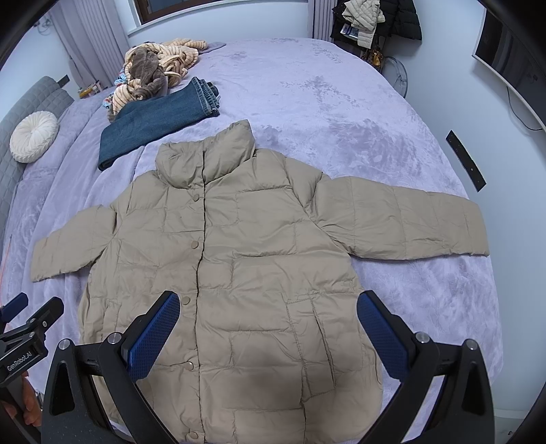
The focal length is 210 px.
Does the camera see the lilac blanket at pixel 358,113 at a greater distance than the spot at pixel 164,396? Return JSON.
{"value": true}
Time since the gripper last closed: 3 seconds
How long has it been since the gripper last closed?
It has been 3 seconds since the gripper last closed.
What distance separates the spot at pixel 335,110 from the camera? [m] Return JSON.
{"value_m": 0.517}
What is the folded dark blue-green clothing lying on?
the bed
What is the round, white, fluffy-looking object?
a round cushion
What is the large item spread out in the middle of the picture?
a jacket
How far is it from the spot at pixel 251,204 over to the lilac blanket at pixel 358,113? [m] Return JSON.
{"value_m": 0.445}
